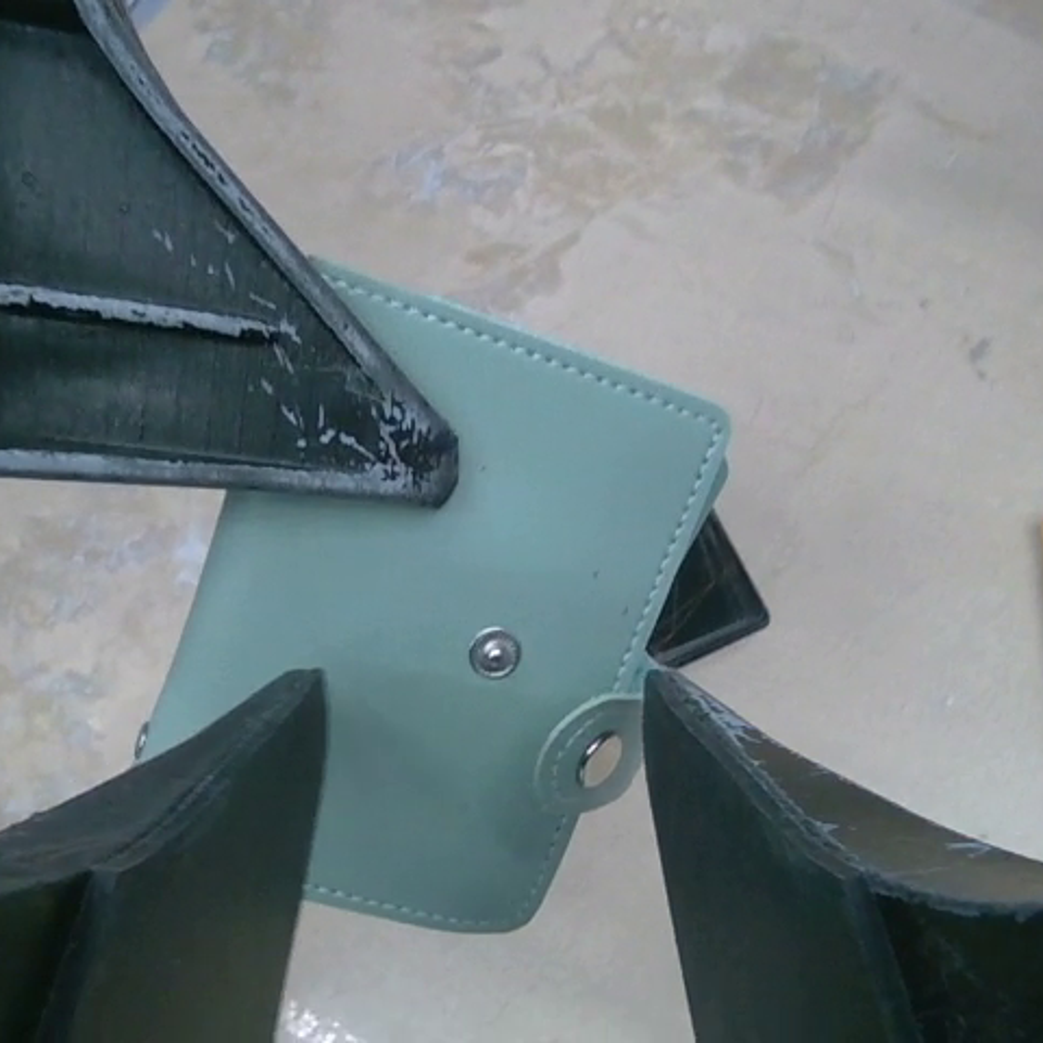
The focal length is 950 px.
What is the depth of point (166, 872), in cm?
7.1
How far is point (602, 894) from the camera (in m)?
0.321
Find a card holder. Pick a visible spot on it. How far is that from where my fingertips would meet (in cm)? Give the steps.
Where the fingertips would meet: pixel (481, 701), depth ≈ 14.8 cm
Card holder: pixel (466, 609), depth ≈ 15.8 cm
Ahead = object depth - fingertip depth = 15.8 - 14.8 = 1.0 cm
Right of the fingertips ≈ -0.3 cm
Down from the fingertips ≈ -1.4 cm
Distance = √(ahead² + right² + down²) = √(1.0² + (-0.3)² + (-1.4)²) = 1.7 cm
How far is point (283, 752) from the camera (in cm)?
11.1
